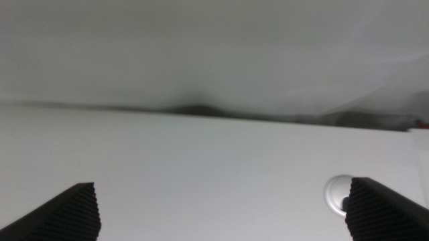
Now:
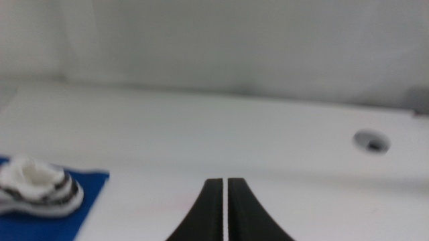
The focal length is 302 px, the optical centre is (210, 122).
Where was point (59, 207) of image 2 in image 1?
out of view
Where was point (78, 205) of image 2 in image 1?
out of view
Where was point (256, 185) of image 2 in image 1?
out of view
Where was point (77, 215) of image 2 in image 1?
out of view
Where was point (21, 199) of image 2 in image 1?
out of view
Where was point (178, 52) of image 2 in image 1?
[95, 69]
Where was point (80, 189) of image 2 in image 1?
out of view
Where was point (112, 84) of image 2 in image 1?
[27, 102]
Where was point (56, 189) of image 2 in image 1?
out of view
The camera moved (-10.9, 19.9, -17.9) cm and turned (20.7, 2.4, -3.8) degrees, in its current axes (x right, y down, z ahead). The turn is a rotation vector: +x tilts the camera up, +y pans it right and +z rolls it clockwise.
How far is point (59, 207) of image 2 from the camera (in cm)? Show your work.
Match in image 1: out of view, so can't triangulate
Estimated depth ≈ 37.0 cm
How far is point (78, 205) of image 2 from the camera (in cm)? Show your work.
Match in image 1: out of view, so can't triangulate
Estimated depth ≈ 39.3 cm
